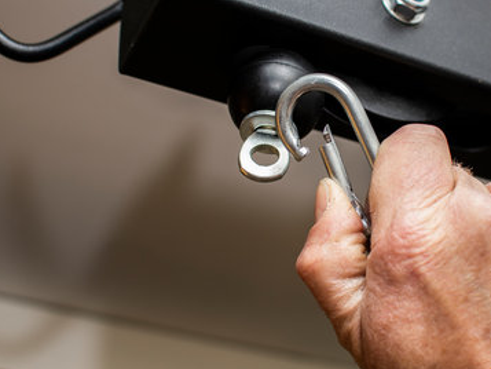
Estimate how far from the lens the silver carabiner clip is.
The silver carabiner clip lies at roughly 47 centimetres from the camera.
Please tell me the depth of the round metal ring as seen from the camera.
Along the camera's viewing axis, the round metal ring is 47 centimetres out.
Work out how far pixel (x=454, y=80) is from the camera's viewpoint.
From the viewpoint of this photo, pixel (x=454, y=80) is 51 centimetres away.
